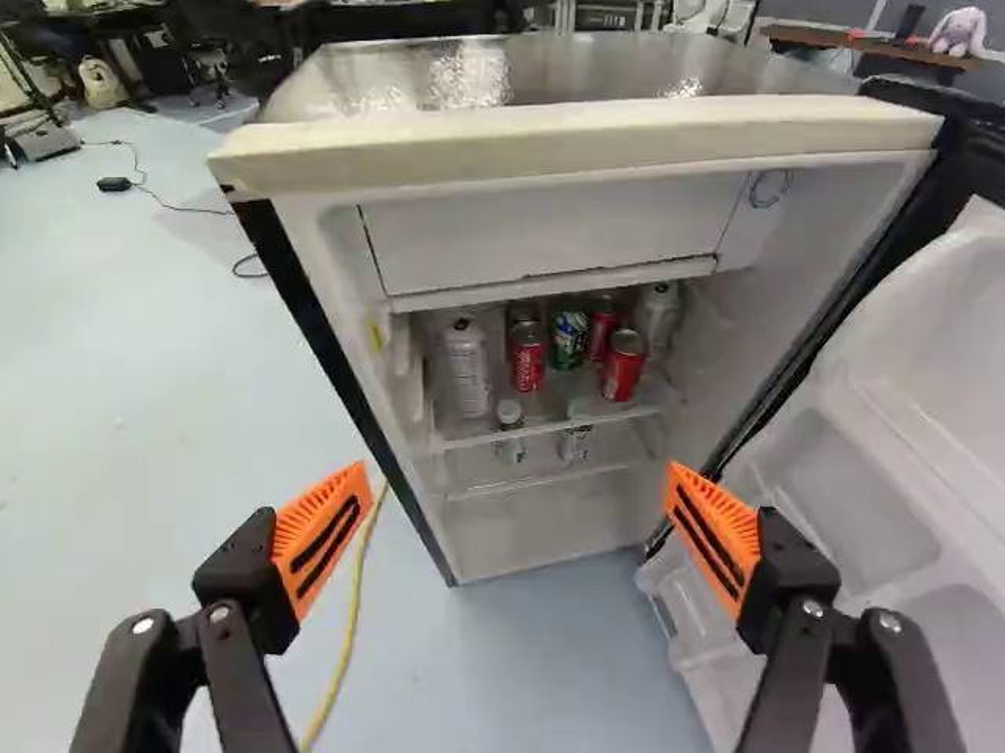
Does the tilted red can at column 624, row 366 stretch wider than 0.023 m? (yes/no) yes
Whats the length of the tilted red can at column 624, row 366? The longest side of the tilted red can at column 624, row 366 is approximately 0.108 m.
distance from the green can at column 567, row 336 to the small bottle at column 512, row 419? The distance of the green can at column 567, row 336 from the small bottle at column 512, row 419 is about 0.159 m.
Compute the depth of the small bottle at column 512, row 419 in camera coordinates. The picture puts the small bottle at column 512, row 419 at a depth of 0.605 m.
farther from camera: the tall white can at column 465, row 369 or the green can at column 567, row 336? Between the tall white can at column 465, row 369 and the green can at column 567, row 336, the one lying at greater depth is the green can.
